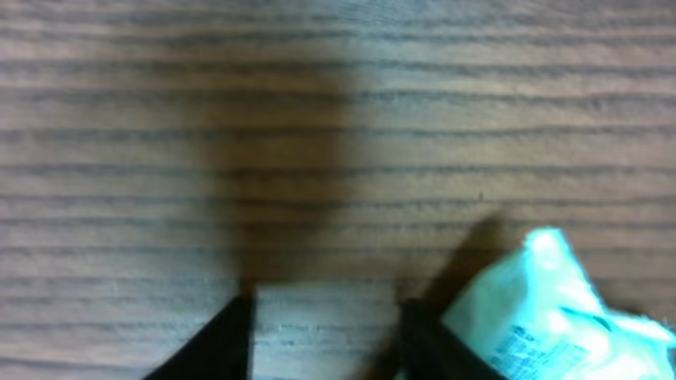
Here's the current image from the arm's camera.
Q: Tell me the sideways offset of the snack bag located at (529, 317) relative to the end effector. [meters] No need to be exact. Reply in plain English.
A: The sideways correction needed to align the end effector with the snack bag located at (529, 317) is 0.05 m to the right.
